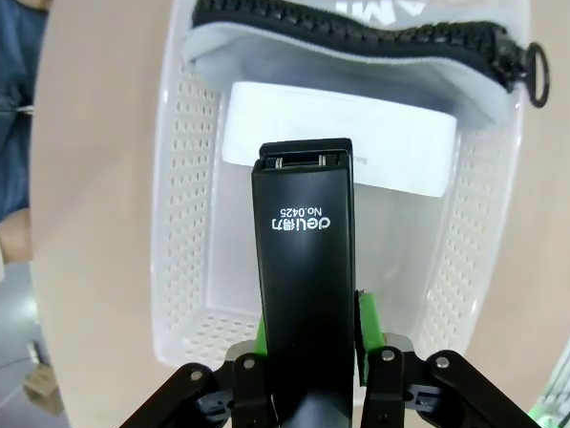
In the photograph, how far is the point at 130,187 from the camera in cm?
29.6

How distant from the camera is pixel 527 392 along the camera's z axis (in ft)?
0.904

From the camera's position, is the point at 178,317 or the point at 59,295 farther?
the point at 59,295

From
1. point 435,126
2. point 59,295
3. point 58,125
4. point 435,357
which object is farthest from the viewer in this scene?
point 59,295

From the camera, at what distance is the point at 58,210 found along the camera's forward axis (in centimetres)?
31.4

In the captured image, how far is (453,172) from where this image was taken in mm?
239

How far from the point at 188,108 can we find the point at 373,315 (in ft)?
0.582

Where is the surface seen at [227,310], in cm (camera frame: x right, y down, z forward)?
(-5.2, 8.6, 29.8)

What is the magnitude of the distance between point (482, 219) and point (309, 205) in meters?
0.153

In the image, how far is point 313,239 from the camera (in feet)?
0.333

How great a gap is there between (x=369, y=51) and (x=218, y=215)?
18.4cm

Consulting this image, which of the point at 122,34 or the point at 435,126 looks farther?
the point at 122,34

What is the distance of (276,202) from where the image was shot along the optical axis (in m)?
0.101

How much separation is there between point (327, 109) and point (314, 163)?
0.094 meters

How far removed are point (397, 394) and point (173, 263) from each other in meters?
0.190

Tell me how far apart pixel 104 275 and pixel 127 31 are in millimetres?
241

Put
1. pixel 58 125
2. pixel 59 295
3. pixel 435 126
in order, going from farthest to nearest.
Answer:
pixel 59 295 > pixel 58 125 > pixel 435 126

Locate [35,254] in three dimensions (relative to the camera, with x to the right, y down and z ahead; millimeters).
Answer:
(-295, 44, 332)

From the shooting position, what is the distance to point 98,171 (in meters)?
0.298

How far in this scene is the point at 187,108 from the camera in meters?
0.219

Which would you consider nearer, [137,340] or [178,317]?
[178,317]

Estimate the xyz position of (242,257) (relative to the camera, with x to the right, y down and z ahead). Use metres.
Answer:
(-0.036, 0.037, 0.290)

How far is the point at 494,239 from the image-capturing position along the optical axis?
0.182 meters
